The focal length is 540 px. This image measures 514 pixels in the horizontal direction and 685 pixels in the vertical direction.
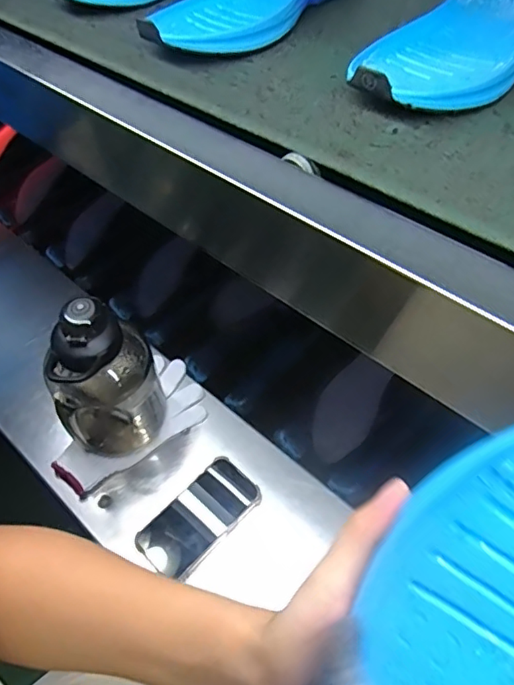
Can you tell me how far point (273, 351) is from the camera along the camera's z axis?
802 millimetres

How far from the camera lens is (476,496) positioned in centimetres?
22.2

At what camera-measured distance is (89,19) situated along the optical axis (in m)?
0.541

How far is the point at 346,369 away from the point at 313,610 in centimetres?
52.9

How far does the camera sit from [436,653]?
224 mm

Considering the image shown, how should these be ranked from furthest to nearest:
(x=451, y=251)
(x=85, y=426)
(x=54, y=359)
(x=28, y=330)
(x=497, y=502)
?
1. (x=28, y=330)
2. (x=85, y=426)
3. (x=54, y=359)
4. (x=451, y=251)
5. (x=497, y=502)

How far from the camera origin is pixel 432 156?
0.390m

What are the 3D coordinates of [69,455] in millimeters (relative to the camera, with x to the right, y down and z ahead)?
(-237, 142, 662)

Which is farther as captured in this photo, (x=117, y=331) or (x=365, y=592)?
(x=117, y=331)

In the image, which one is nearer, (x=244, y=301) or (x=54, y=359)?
(x=54, y=359)

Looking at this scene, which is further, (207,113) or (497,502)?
(207,113)

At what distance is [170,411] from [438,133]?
0.473m

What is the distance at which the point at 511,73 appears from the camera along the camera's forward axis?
1.377ft

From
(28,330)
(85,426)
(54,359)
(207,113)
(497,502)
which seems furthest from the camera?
(28,330)

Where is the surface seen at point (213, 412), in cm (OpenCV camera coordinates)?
(-6.1, 9.4, 71.9)

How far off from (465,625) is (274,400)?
55.3 cm

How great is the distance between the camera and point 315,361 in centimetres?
77.0

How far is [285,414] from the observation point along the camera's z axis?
75.7cm

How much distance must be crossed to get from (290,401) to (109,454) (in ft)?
0.840

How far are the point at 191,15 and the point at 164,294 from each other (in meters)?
0.445

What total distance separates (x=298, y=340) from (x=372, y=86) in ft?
1.449

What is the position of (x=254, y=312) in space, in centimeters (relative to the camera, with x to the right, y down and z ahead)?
(-0.5, -4.1, 73.4)

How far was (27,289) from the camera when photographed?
2.837 feet
